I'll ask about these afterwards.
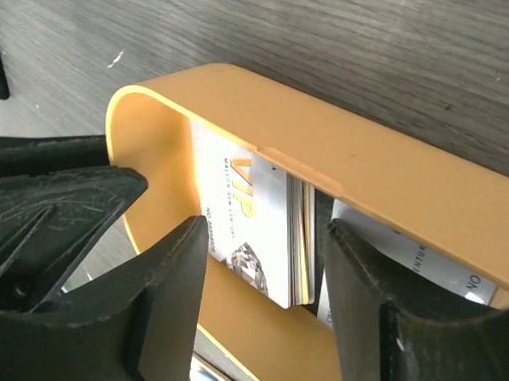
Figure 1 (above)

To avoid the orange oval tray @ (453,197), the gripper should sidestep left.
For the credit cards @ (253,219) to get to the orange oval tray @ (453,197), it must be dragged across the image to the right.
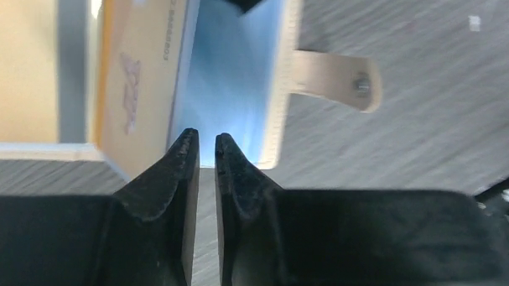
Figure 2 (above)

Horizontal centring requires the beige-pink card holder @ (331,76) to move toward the left.
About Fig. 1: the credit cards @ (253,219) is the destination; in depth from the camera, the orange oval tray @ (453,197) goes farther
